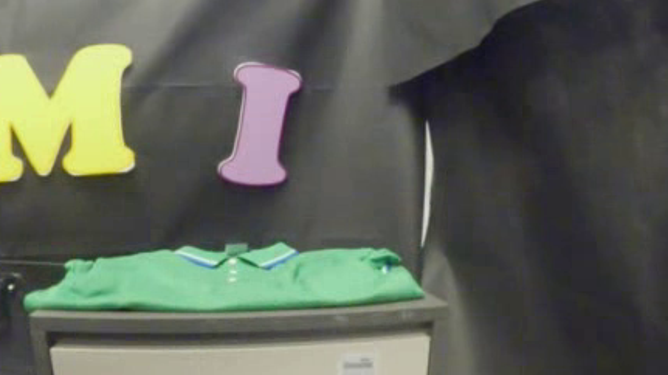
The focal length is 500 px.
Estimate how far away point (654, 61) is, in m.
0.44
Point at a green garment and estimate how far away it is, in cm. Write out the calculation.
Location: (270, 278)
Edge pixels: (55, 284), (409, 272)
Span in pixels = sqrt((409 - 55)^2 + (284 - 272)^2) = 354 px
Real span ≈ 36.7 cm
Depth = focal length * real span / span in pixels = 500 * 36.7 / 354 = 51.8 cm
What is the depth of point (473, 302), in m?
0.90
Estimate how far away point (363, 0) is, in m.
1.04
